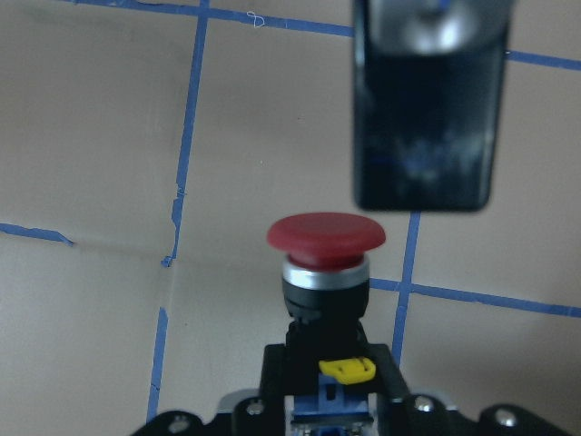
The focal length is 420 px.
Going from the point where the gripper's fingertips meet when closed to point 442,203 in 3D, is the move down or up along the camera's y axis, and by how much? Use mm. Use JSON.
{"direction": "up", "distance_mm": 61}

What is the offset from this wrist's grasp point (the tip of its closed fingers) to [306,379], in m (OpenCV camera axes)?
(-0.008, -0.008, -0.030)

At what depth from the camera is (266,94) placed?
422 millimetres

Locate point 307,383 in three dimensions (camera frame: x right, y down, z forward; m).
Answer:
(0.004, 0.052, 0.130)

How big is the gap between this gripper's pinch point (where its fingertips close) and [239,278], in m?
0.272

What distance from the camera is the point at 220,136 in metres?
0.423

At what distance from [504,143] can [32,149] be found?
1.561 feet

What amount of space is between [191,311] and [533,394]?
35.5cm

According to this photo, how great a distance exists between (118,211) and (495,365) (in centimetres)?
41.0

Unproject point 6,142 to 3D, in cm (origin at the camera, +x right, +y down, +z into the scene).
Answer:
(-29.3, -7.6, 42.6)

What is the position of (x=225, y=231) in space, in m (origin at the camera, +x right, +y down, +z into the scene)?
(-0.070, 0.014, 0.424)

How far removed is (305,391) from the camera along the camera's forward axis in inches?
5.10

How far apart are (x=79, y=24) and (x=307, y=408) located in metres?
0.447

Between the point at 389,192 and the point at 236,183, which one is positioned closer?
the point at 389,192

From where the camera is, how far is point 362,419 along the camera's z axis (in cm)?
13.0

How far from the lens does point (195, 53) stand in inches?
16.63

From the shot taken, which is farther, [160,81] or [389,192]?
[160,81]

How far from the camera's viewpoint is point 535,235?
41.9cm

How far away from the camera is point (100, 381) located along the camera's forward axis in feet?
1.402

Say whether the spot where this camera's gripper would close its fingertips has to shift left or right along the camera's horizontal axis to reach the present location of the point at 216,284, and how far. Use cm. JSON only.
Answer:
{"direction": "left", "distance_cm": 9.1}

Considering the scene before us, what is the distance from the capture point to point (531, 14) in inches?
16.35

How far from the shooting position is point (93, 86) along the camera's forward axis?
1.392 ft

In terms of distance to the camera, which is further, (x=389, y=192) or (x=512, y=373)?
(x=512, y=373)

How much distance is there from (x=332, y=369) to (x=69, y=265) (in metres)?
0.385

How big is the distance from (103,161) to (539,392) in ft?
1.635
